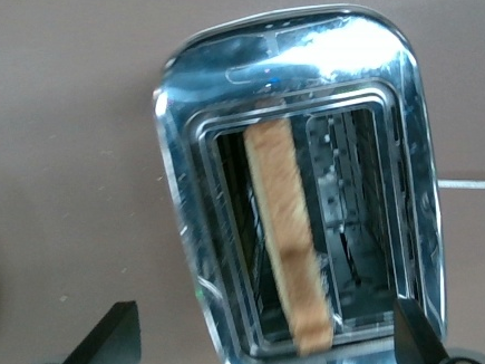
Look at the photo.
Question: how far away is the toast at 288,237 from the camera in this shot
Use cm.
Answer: 24.0 cm

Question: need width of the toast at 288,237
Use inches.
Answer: 1.0 in

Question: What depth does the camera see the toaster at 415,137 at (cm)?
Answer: 24.3 cm

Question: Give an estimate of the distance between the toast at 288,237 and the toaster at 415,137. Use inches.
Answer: 3.6 in

